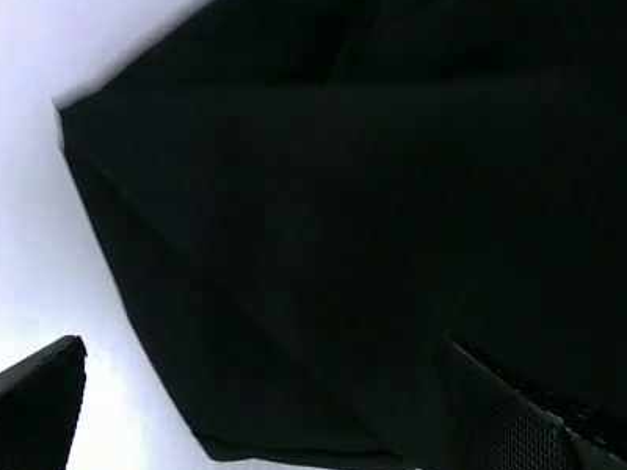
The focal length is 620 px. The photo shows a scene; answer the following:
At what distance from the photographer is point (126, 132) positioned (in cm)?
23.7

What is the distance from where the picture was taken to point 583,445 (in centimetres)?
8.5

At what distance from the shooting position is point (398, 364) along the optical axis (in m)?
0.225

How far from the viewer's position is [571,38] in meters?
0.232

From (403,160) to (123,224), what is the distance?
4.48 inches

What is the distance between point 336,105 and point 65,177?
0.117 meters

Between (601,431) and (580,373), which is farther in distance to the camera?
(580,373)

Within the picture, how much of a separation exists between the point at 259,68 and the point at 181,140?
0.044 meters

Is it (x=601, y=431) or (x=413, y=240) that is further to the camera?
(x=413, y=240)

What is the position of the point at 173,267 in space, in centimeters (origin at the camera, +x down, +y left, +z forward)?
(1.3, 5.6, 24.2)

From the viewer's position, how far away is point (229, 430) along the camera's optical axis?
0.793 feet

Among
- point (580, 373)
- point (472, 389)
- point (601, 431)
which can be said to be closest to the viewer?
point (601, 431)

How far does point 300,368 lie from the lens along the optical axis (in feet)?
0.777

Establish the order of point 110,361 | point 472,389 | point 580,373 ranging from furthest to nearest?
1. point 110,361
2. point 580,373
3. point 472,389

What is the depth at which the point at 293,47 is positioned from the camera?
251 mm

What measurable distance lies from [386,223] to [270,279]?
4.8 cm

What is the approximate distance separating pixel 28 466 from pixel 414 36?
0.199 metres

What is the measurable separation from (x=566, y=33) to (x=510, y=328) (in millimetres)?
108

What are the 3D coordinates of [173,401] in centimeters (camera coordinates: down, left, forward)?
(6.9, 5.8, 24.5)

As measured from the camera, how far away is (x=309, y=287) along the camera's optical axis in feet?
0.752

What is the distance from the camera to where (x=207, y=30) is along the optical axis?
250 mm

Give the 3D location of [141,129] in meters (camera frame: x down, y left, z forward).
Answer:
(-0.041, 0.067, 0.236)
